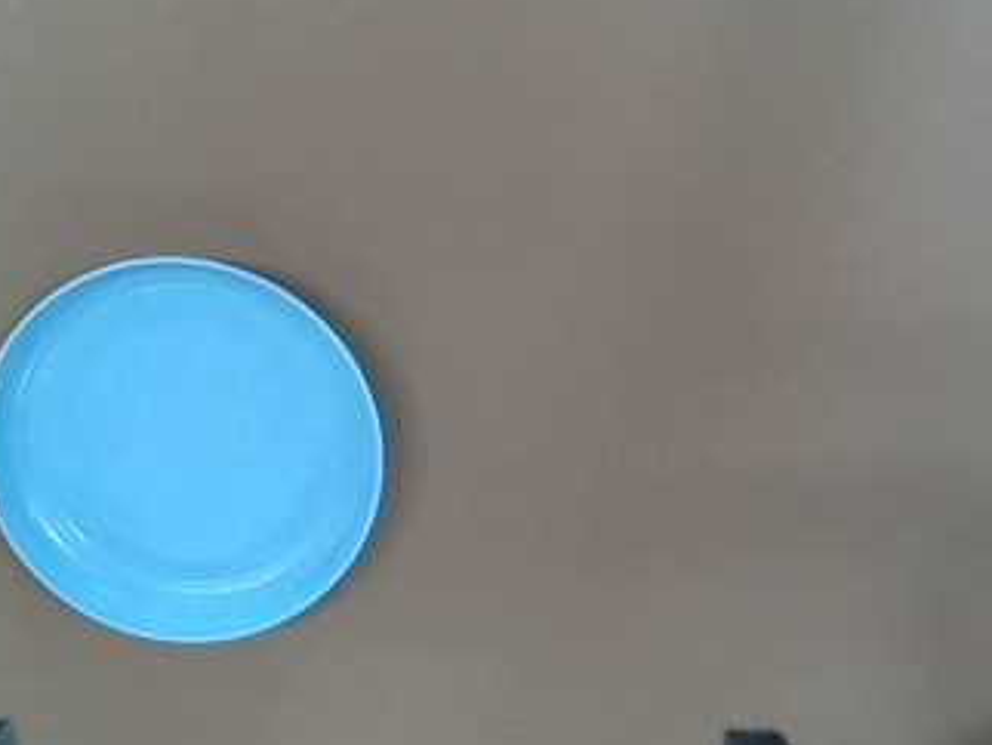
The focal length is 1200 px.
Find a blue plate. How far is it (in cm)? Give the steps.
Pixel: (183, 441)
Endpoints: (180, 260), (180, 641)
Span in the image = 641 - 260 = 381 px
Real span ≈ 19.6 cm
Distance from the camera = focal length × real span / span in the image = 1200 × 19.6 / 381 = 61.7 cm
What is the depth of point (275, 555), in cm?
61.1
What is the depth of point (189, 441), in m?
0.600
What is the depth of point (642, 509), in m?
0.614
